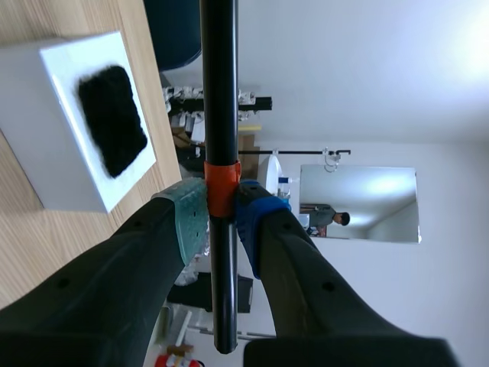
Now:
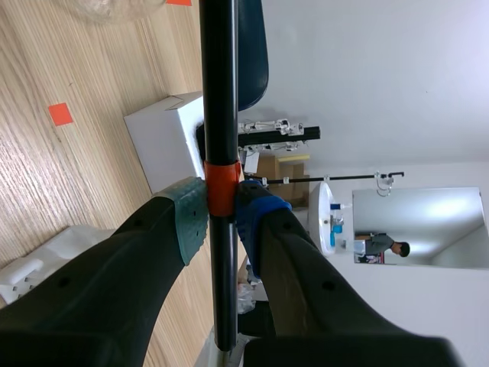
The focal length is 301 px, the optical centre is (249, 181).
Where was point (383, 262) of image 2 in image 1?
[325, 235]
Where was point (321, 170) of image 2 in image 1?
[270, 142]
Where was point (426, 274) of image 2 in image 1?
[363, 246]
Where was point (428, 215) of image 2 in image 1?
[368, 190]
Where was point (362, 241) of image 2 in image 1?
[307, 214]
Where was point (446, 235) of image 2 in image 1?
[383, 209]
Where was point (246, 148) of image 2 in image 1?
[194, 115]
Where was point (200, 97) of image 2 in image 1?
[90, 38]
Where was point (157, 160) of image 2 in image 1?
[23, 125]
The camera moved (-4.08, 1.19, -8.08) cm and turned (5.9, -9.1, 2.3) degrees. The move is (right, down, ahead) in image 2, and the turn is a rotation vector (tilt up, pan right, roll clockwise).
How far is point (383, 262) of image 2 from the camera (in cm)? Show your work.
In image 1: (325, 235)
Lens distortion: small
Corrected for the turn = (325, 235) rotated by (-5.9, 9.1, -2.3) degrees = (384, 267)
Shift in y = 267 - 262 = 5 px, too small to triangulate
Estimated depth ≈ 235.1 cm
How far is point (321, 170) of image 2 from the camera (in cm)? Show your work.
In image 1: (270, 142)
Lens distortion: small
Corrected for the turn = (270, 142) rotated by (-5.9, 9.1, -2.3) degrees = (318, 171)
Shift in x = 318 - 321 = -3 px, too small to triangulate
Estimated depth ≈ 263.0 cm
